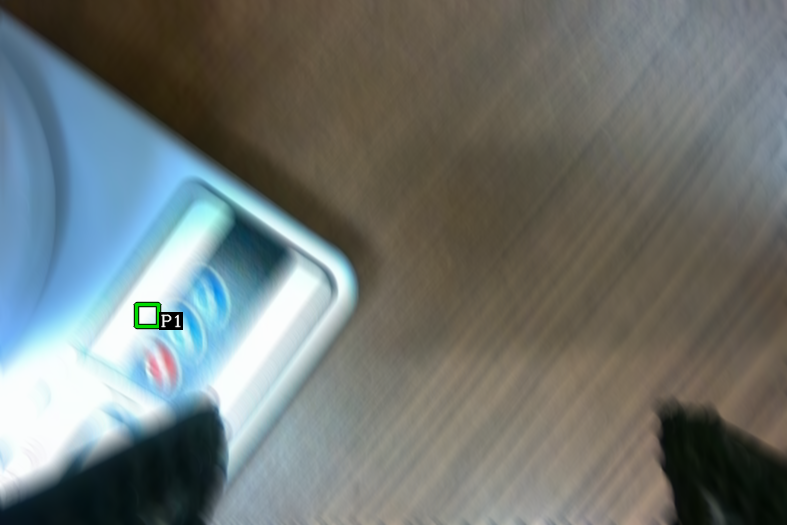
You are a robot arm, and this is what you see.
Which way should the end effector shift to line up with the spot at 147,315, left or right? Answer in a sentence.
For the spot at 147,315, it's left.
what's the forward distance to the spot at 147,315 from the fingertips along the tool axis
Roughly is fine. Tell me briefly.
The spot at 147,315: 6 centimeters.
